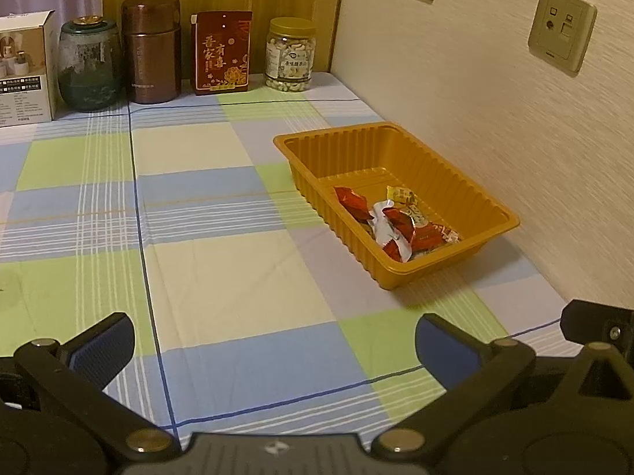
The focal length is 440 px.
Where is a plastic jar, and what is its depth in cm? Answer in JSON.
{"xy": [291, 37], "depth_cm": 79.8}
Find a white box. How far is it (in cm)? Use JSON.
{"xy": [15, 48], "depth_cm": 59.6}
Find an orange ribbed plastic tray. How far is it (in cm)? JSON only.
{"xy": [368, 158], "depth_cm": 63.9}
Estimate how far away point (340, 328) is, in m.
0.409
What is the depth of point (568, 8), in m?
0.376
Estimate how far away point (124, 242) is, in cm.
48.4
